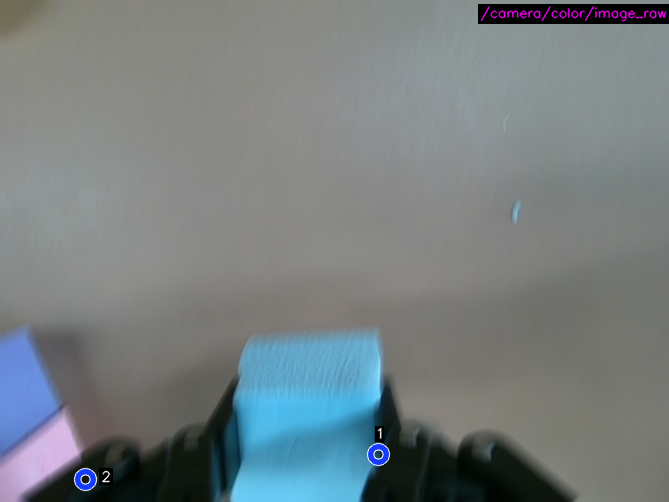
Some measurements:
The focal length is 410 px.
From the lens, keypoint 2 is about 97 millimetres away.
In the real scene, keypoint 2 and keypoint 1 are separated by 85 millimetres, point to point.
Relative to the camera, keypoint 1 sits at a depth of 135 millimetres.
